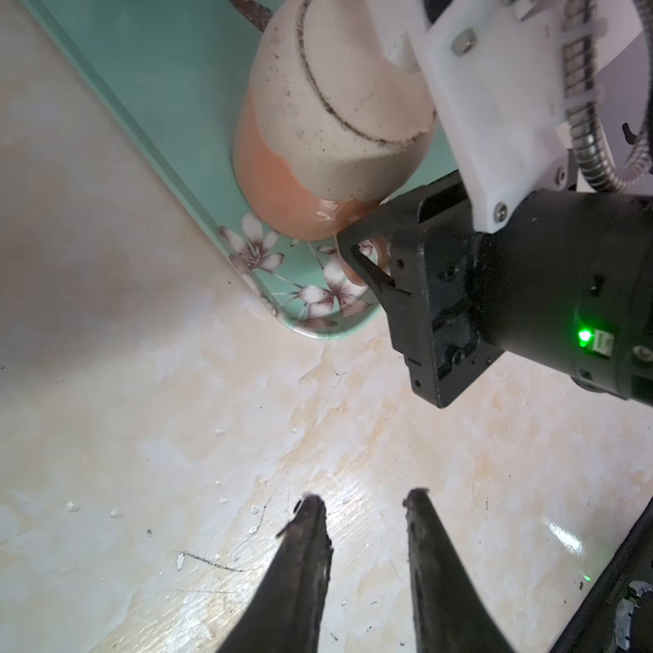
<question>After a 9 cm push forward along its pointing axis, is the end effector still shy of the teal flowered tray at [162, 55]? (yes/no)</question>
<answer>yes</answer>
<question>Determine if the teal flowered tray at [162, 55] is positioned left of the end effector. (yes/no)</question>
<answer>yes</answer>
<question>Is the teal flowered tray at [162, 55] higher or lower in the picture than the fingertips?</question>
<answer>higher</answer>
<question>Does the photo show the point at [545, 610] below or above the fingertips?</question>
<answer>below</answer>
